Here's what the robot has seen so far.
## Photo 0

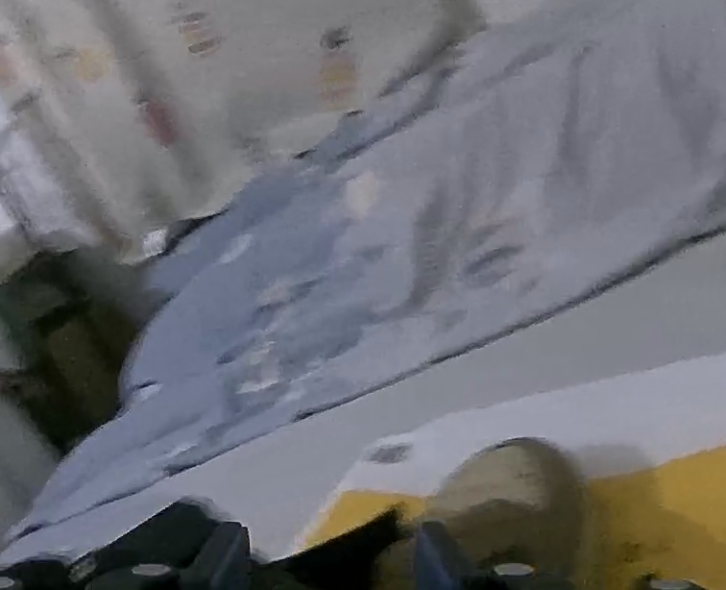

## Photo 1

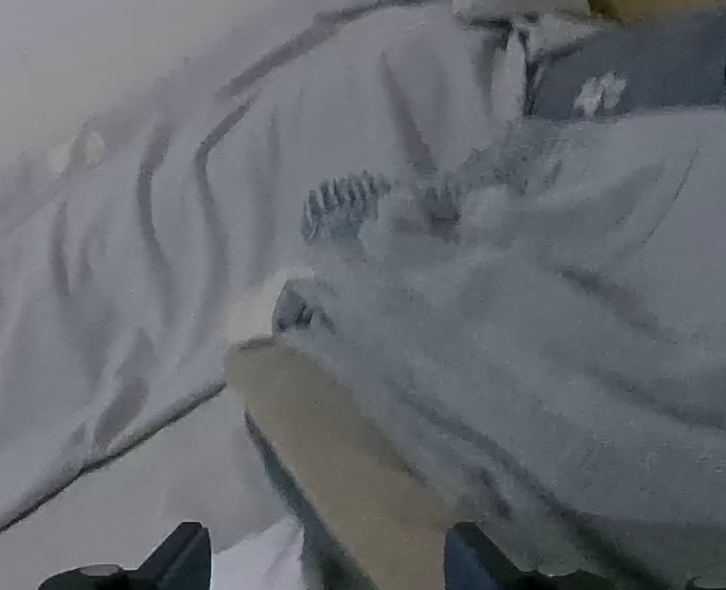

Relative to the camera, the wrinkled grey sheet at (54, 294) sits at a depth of 70 cm.
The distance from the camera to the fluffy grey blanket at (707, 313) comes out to 23 cm.
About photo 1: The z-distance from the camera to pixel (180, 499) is 42 cm.
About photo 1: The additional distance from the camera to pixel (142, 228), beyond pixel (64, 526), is 29 cm.
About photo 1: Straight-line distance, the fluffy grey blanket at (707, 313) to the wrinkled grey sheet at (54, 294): 65 cm.
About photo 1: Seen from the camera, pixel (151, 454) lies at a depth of 50 cm.
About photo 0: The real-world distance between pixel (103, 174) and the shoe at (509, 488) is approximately 164 cm.
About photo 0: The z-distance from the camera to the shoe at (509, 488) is 33 cm.
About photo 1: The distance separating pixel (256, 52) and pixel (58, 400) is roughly 55 cm.
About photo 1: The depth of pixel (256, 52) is 95 cm.
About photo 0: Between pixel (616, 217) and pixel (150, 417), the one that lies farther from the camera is pixel (150, 417).
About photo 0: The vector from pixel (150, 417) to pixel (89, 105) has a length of 92 cm.
